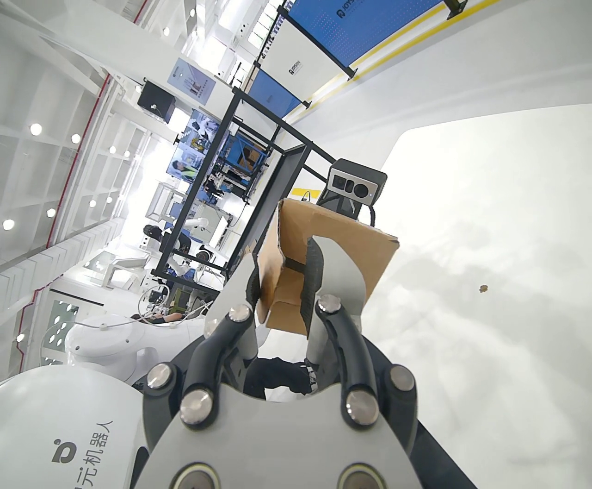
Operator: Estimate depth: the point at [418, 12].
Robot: approx. 175.5 centimeters
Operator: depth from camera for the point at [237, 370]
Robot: approx. 8.0 centimeters
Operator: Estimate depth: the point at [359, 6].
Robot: approx. 190.2 centimeters
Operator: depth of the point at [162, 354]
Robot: approx. 43.2 centimeters
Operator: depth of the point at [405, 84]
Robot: approx. 183.4 centimeters
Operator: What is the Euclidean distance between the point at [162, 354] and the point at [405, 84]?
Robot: approx. 247.6 centimeters
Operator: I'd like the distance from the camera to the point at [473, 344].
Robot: approx. 34.4 centimeters
